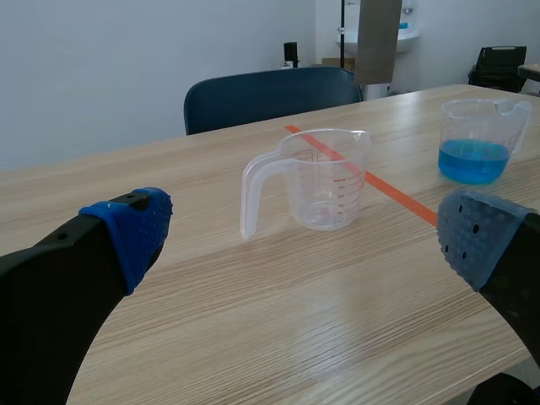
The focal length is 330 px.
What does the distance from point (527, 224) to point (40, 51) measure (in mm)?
1254

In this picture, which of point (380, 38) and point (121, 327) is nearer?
point (121, 327)

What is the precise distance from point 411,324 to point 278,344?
0.337ft

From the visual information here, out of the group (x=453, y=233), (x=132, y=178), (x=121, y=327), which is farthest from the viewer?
(x=132, y=178)

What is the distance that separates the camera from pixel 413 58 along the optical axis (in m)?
2.45

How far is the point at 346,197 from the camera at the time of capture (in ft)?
1.07

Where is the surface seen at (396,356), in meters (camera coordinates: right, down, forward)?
(0.087, 0.104, 0.232)

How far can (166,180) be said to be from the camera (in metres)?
0.50

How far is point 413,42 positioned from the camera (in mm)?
2345

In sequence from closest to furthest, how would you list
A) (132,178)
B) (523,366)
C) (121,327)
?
(523,366) < (121,327) < (132,178)

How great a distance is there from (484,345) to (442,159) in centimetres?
25.4

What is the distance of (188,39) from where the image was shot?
142.4cm

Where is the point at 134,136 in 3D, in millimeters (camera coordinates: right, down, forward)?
(-546, -285, 1304)

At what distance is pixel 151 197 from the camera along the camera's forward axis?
99 millimetres

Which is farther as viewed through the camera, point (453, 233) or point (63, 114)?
point (63, 114)

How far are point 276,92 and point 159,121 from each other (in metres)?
0.75

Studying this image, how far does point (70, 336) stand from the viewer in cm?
7.2

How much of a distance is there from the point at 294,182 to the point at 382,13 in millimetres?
184

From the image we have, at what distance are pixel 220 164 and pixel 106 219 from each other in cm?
46.2

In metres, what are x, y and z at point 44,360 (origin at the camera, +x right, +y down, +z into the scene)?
(-0.045, 0.030, 0.065)

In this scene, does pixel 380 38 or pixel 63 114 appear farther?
pixel 63 114

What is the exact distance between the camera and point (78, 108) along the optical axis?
3.594 ft

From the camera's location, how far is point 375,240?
13.40 inches
